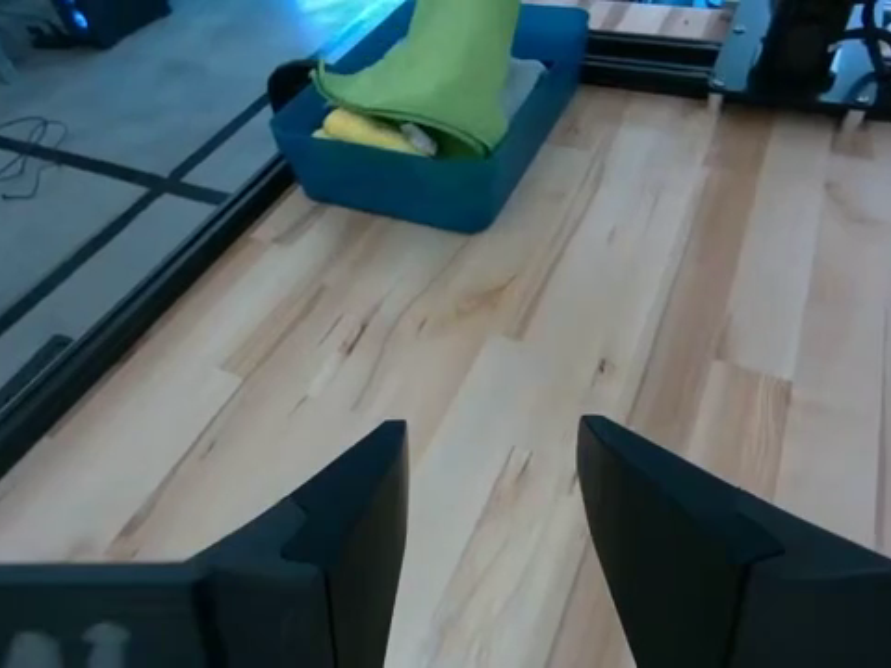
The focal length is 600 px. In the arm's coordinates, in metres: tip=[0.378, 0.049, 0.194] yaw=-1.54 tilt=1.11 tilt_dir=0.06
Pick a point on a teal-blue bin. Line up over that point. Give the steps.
Teal-blue bin: pixel (442, 193)
Spot straight below the gripper: below the image
Offset right in the image: about -0.015 m
Offset up in the image: about 0.311 m
Image right, in the arm's axes = (cos(yaw), sin(yaw)) = (cos(-1.54), sin(-1.54)) = (0.031, -1.000)
Image up, in the arm's axes = (-sin(yaw), cos(yaw)) = (1.000, 0.031)
Move = offset right * image right + offset up * image up = -0.015 * (0.031, -1.000) + 0.311 * (1.000, 0.031) = (0.311, 0.025) m
New position = tip + move = (0.378, 0.049) + (0.311, 0.025) = (0.689, 0.074) m
Distance to move = sqrt(0.311^2 + 0.025^2) = 0.312 m
Lined up to begin with (within 0.02 m)? 0.312 >= 0.02, so no
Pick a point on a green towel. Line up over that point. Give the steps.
Green towel: pixel (431, 84)
Spot straight below the gripper: below the image
Offset right in the image: about -0.018 m
Offset up in the image: about 0.341 m
Image right, in the arm's axes = (cos(yaw), sin(yaw)) = (cos(-1.54), sin(-1.54)) = (0.031, -1.000)
Image up, in the arm's axes = (-sin(yaw), cos(yaw)) = (1.000, 0.031)
Move = offset right * image right + offset up * image up = -0.018 * (0.031, -1.000) + 0.341 * (1.000, 0.031) = (0.340, 0.029) m
New position = tip + move = (0.378, 0.049) + (0.340, 0.029) = (0.718, 0.078) m
Distance to move = sqrt(0.340^2 + 0.029^2) = 0.341 m
Lined up to begin with (within 0.02 m)? 0.341 >= 0.02, so no
